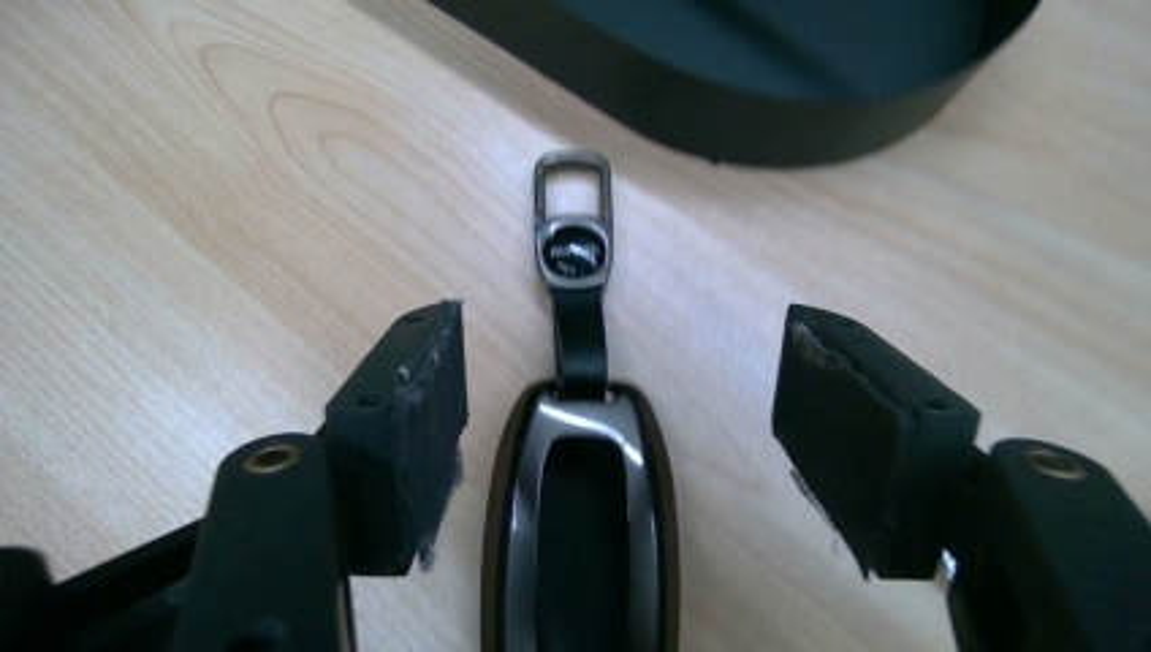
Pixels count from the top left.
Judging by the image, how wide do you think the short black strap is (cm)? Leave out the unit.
1.2
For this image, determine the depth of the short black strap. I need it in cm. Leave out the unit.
14.6
